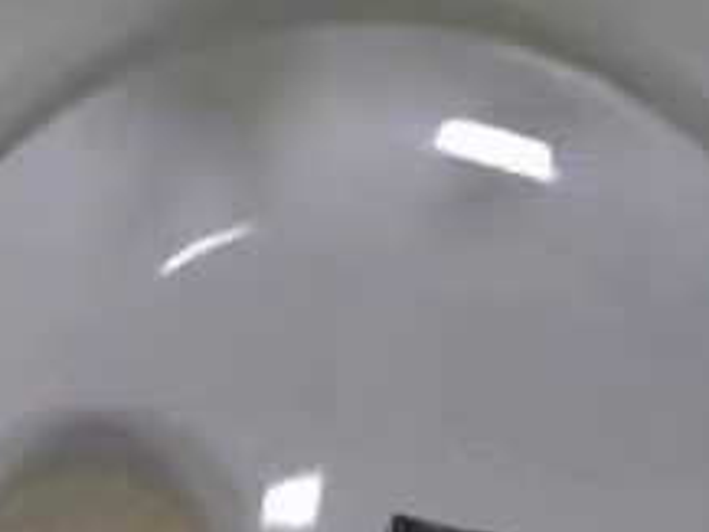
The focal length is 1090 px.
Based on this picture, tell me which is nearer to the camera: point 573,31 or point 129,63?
point 129,63

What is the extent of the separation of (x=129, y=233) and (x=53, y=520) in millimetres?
84

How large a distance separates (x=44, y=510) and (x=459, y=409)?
0.424ft

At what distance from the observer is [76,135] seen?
0.971 feet

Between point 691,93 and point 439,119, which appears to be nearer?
point 439,119

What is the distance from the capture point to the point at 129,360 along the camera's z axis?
0.313m

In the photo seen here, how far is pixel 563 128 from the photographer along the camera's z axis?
1.086 ft

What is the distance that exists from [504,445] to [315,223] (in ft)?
0.293

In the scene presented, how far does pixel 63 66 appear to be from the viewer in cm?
31.5

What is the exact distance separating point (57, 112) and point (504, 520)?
0.595 ft

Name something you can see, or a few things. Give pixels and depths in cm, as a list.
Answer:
- baozi (102, 530): 28.1 cm

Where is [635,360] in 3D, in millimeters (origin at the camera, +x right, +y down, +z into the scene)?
(82, 29, 348)

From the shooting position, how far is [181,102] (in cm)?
30.4

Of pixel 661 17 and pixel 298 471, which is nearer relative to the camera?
pixel 298 471

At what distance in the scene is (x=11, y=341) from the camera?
299 mm

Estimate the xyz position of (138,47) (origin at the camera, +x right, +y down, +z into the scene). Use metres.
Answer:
(-0.065, -0.066, 0.321)

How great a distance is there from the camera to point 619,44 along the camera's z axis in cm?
35.8

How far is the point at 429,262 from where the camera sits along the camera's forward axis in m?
0.335
